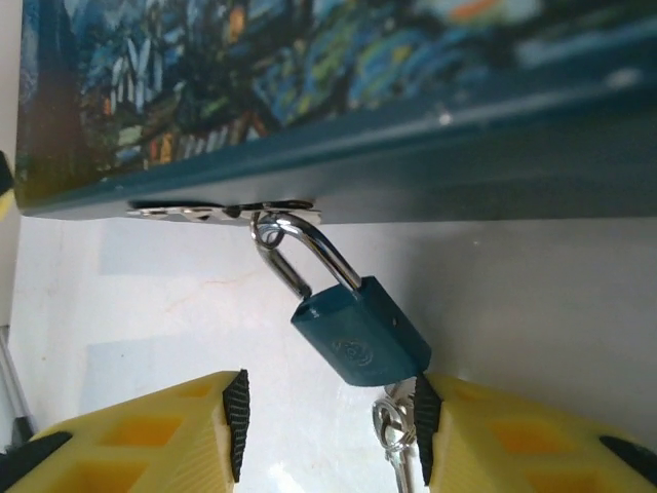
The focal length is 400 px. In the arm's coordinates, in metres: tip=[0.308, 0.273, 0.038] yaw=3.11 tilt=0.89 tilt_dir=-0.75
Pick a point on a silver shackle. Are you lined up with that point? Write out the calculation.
Silver shackle: pixel (343, 272)
Spot straight below the gripper: (350, 385)
Gap right in the picture ≈ 0.008 m
Gap up in the picture ≈ 0.027 m
Picture right, in the arm's axes = (cos(yaw), sin(yaw)) = (cos(3.11), sin(3.11)) = (-1.000, 0.032)
Picture up, in the arm's axes = (-sin(yaw), cos(yaw)) = (-0.032, -1.000)
Move = gap right × picture right + gap up × picture up = 0.008 × (-1.000, 0.032) + 0.027 × (-0.032, -1.000) = (-0.009, -0.027) m
Goal = tip + move = (0.308, 0.273) + (-0.009, -0.027) = (0.299, 0.246) m
Length of the move = √((-0.009)² + (-0.027)²) = 0.028 m
Lined up (within 0.02 m)? 0.028 ≥ 0.02, so no
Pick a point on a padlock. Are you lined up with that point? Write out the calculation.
Padlock: pixel (352, 323)
Spot straight below the gripper: (350, 385)
Gap right in the picture ≈ 0.007 m
Gap up in the picture ≈ 0.016 m
Picture right, in the arm's axes = (cos(yaw), sin(yaw)) = (cos(3.11), sin(3.11)) = (-1.000, 0.032)
Picture up, in the arm's axes = (-sin(yaw), cos(yaw)) = (-0.032, -1.000)
Move = gap right × picture right + gap up × picture up = 0.007 × (-1.000, 0.032) + 0.016 × (-0.032, -1.000) = (-0.008, -0.016) m
Goal = tip + move = (0.308, 0.273) + (-0.008, -0.016) = (0.300, 0.257) m
Length of the move = √((-0.008)² + (-0.016)²) = 0.018 m
Lined up (within 0.02 m)? 0.018 < 0.02, so yes
